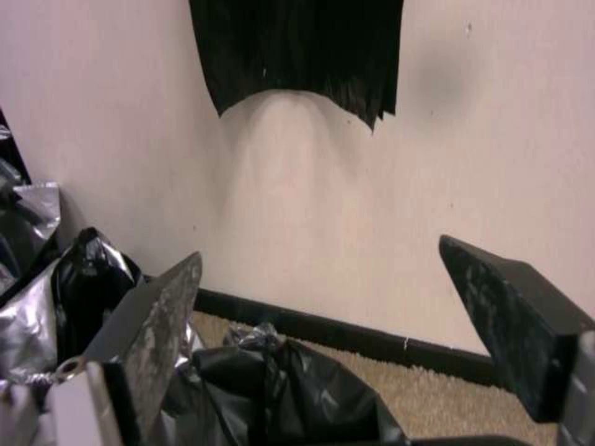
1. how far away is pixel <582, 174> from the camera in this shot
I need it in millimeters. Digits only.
402
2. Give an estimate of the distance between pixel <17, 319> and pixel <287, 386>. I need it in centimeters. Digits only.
38.1
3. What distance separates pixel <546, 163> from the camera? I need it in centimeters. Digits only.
40.4
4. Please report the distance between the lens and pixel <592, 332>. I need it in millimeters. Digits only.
71
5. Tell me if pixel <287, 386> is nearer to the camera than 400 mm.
Yes.
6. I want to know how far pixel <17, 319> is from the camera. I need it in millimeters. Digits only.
404
